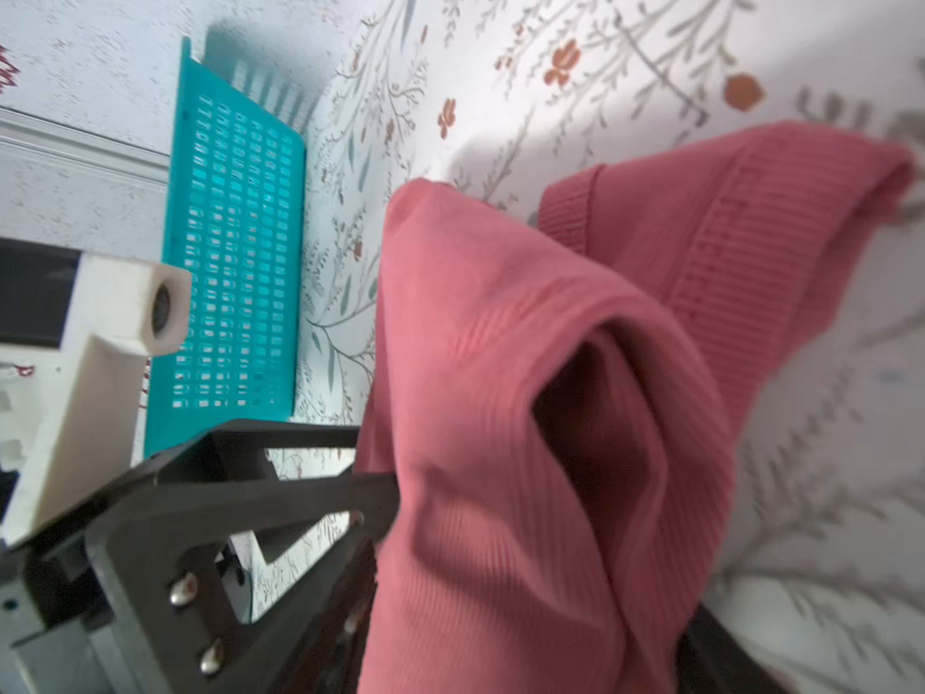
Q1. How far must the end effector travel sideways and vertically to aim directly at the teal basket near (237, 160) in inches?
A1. 9.1 in to the left; 2.5 in up

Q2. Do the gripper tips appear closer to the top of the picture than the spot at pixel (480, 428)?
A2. no

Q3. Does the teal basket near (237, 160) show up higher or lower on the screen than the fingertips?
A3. higher

